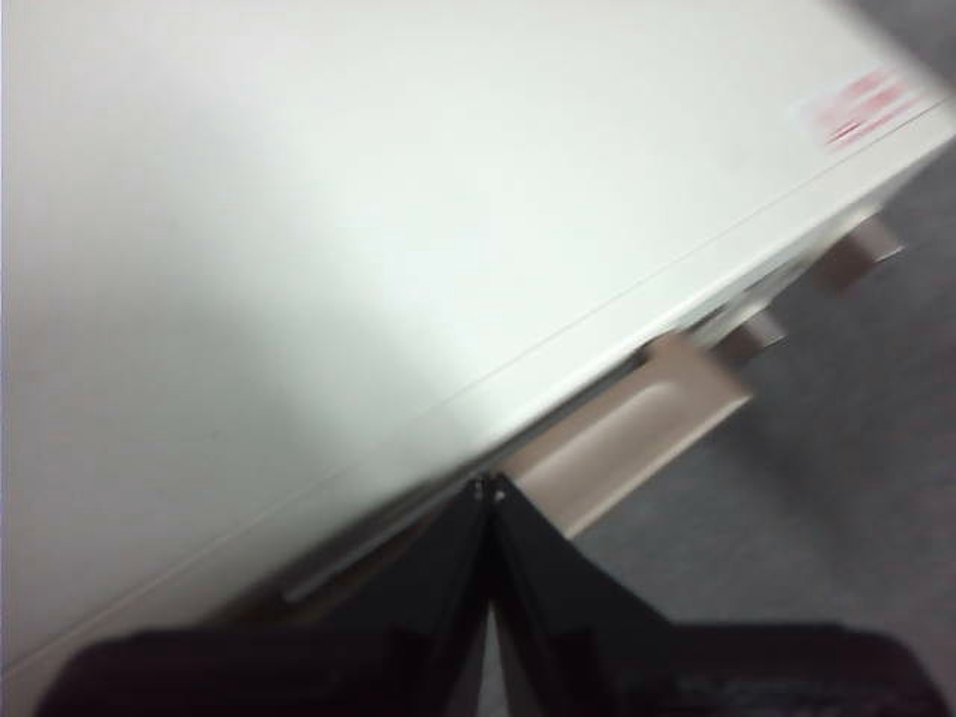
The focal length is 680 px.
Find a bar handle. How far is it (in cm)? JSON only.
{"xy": [635, 432], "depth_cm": 16.6}
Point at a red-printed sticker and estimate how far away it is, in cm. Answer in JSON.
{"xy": [873, 108], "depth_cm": 21.4}
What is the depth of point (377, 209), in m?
0.17
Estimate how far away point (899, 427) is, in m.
0.42
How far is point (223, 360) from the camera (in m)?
0.14
